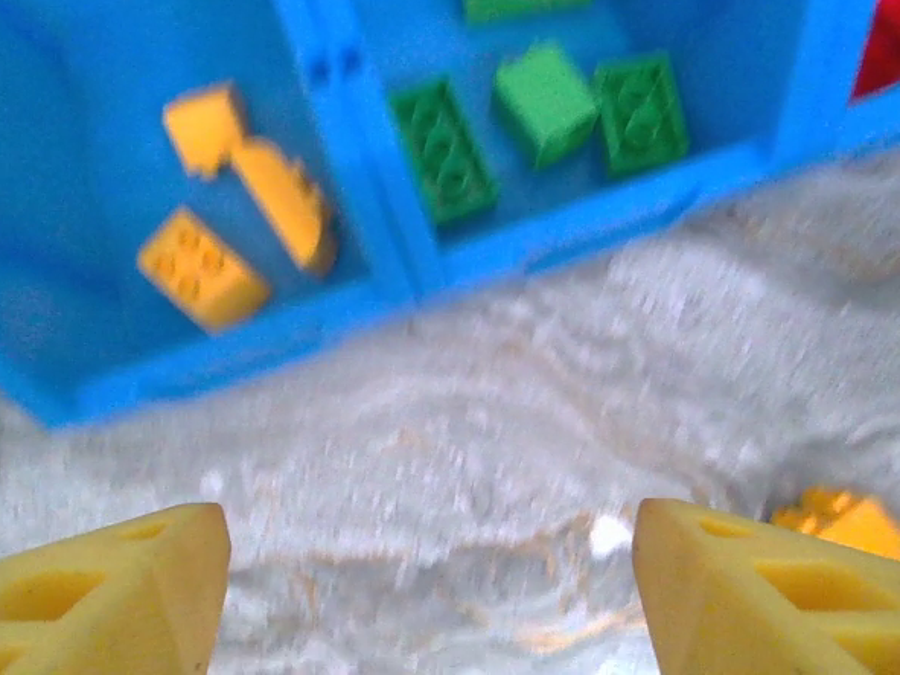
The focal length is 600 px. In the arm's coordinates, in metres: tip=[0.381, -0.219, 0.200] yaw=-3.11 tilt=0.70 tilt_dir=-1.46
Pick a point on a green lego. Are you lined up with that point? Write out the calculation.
Green lego: pixel (644, 127)
Going straight down, the gripper lands at: (457, 488)
Gap right in the picture ~ 0.086 m
Gap up in the picture ~ 0.154 m
Picture right, in the arm's axes = (cos(yaw), sin(yaw)) = (cos(-3.11), sin(-3.11)) = (-1.000, -0.032)
Picture up, in the arm's axes = (-sin(yaw), cos(yaw)) = (0.032, -1.000)
Move = gap right * picture right + gap up * picture up = 0.086 * (-1.000, -0.032) + 0.154 * (0.032, -1.000) = (-0.081, -0.157) m
Goal = tip + move = (0.381, -0.219) + (-0.081, -0.157) = (0.300, -0.376) m
Distance to move = sqrt((-0.081)**2 + (-0.157)**2) = 0.177 m
Lined up (within 0.02 m)? 0.177 >= 0.02, so no
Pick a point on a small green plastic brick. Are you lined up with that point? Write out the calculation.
Small green plastic brick: pixel (440, 148)
Going straight down, the gripper lands at: (457, 488)
Gap right in the picture ~ -0.004 m
Gap up in the picture ~ 0.149 m
Picture right, in the arm's axes = (cos(yaw), sin(yaw)) = (cos(-3.11), sin(-3.11)) = (-1.000, -0.032)
Picture up, in the arm's axes = (-sin(yaw), cos(yaw)) = (0.032, -1.000)
Move = gap right * picture right + gap up * picture up = -0.004 * (-1.000, -0.032) + 0.149 * (0.032, -1.000) = (0.009, -0.149) m
Goal = tip + move = (0.381, -0.219) + (0.009, -0.149) = (0.390, -0.368) m
Distance to move = sqrt(0.009**2 + (-0.149)**2) = 0.149 m
Lined up (within 0.02 m)? 0.149 >= 0.02, so no
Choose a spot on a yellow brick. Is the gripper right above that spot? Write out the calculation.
Yellow brick: pixel (188, 262)
Going straight down, the gripper lands at: (457, 488)
Gap right in the picture ~ -0.121 m
Gap up in the picture ~ 0.100 m
Picture right, in the arm's axes = (cos(yaw), sin(yaw)) = (cos(-3.11), sin(-3.11)) = (-1.000, -0.032)
Picture up, in the arm's axes = (-sin(yaw), cos(yaw)) = (0.032, -1.000)
Move = gap right * picture right + gap up * picture up = -0.121 * (-1.000, -0.032) + 0.100 * (0.032, -1.000) = (0.124, -0.096) m
Goal = tip + move = (0.381, -0.219) + (0.124, -0.096) = (0.505, -0.315) m
Distance to move = sqrt(0.124**2 + (-0.096)**2) = 0.157 m
Lined up (within 0.02 m)? 0.157 >= 0.02, so no
